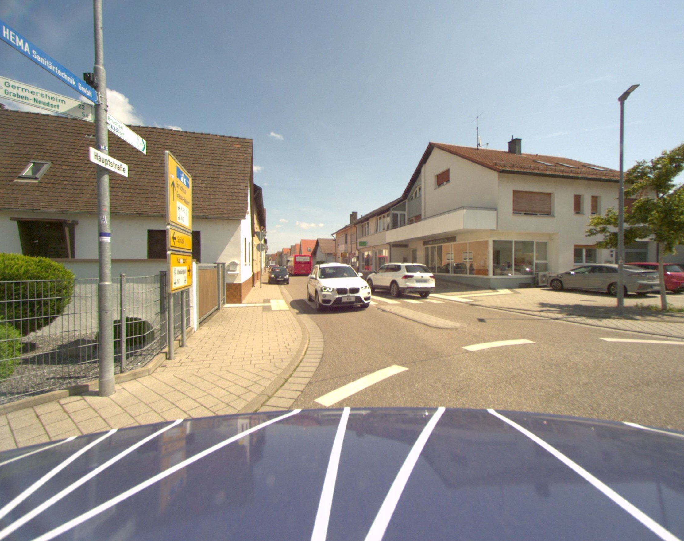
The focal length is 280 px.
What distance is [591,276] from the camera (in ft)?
43.7

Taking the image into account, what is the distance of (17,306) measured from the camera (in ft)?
13.6

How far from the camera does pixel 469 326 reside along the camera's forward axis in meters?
7.29

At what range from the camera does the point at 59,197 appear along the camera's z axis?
1019cm

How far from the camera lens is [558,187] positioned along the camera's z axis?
16624 millimetres

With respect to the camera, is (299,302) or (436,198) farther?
(436,198)

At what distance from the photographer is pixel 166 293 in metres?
5.13

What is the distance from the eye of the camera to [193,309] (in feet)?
19.5

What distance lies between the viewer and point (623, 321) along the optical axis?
7641 mm

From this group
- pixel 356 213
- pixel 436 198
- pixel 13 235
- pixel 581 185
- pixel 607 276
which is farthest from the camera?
pixel 356 213

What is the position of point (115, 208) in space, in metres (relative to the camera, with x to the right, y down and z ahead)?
(-8.20, -2.25, 10.26)

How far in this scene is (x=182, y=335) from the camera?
6.03m

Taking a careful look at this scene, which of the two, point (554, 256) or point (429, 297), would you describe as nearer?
point (429, 297)

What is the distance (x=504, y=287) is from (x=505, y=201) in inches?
197

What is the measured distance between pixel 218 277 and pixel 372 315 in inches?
217

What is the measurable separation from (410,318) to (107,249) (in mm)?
10808

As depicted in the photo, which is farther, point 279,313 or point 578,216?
point 578,216

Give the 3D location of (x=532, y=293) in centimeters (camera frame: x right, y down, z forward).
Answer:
(983, 121, 1422)

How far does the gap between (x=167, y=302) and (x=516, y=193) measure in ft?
59.4

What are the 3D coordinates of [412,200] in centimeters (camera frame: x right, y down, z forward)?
(648, -642, 2541)

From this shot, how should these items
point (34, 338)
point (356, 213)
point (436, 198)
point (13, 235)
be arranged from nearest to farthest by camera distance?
point (34, 338), point (13, 235), point (436, 198), point (356, 213)

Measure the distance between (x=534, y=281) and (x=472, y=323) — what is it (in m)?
12.6

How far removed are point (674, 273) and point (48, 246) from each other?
85.1 ft
